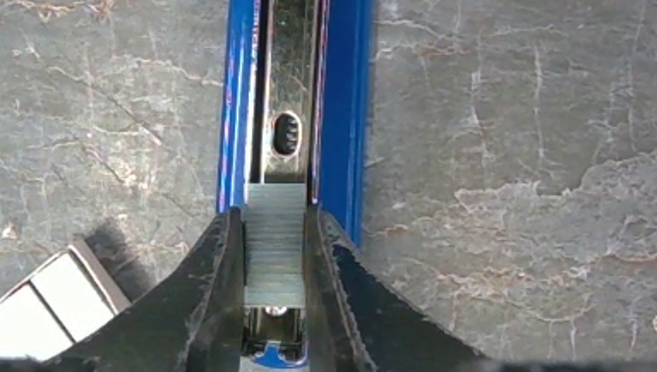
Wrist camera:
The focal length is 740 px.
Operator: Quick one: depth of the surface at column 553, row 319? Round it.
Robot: 19cm
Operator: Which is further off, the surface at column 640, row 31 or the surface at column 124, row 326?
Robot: The surface at column 640, row 31
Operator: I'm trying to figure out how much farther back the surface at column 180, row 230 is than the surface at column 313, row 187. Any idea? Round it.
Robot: 4cm
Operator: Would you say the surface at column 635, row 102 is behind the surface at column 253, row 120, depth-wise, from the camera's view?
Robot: Yes
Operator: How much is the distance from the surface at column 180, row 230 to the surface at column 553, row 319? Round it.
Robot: 10cm
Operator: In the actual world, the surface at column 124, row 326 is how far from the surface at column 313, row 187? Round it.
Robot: 7cm
